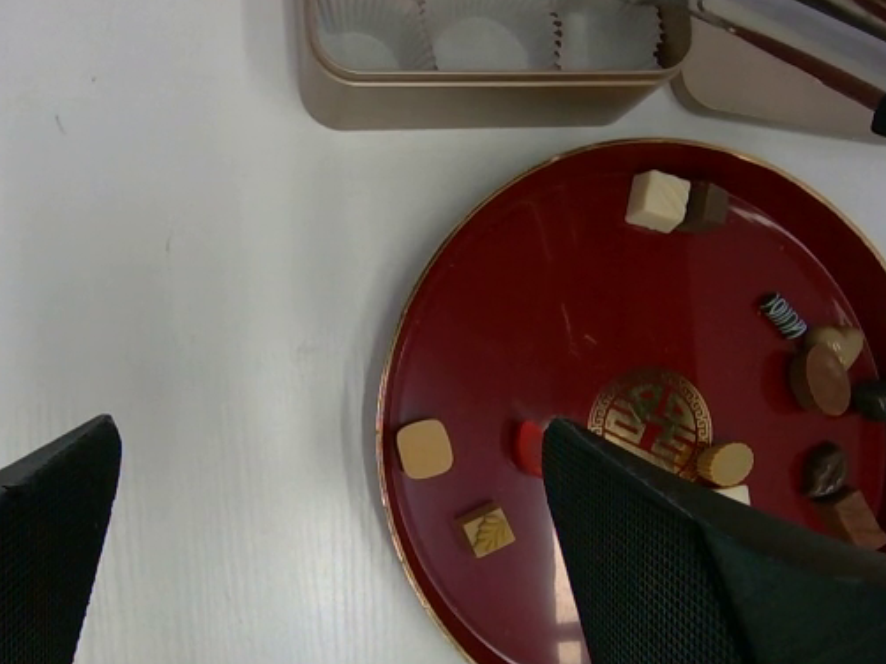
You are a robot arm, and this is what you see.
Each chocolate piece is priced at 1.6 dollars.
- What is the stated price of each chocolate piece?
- 1.6 dollars
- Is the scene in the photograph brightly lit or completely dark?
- Brightly lit
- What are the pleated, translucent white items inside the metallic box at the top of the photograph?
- Paper candy cups
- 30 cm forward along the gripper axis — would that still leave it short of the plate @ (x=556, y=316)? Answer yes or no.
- no
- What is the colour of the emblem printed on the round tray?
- Gold
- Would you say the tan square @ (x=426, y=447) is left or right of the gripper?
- right
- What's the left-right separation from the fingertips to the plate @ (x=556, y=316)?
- right: 11.5 cm
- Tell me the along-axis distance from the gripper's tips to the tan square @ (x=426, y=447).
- approximately 10.1 cm
